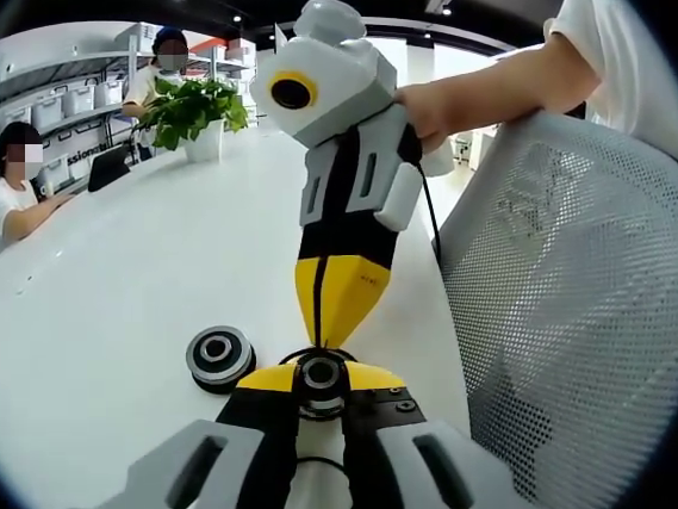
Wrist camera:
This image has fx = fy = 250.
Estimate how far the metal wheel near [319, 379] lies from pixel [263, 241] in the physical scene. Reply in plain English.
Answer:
Somewhere around 18.4 cm.
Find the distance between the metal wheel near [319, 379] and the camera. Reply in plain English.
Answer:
Approximately 12.2 cm.
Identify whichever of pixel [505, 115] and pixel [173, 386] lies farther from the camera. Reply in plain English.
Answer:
Pixel [505, 115], it's more distant.
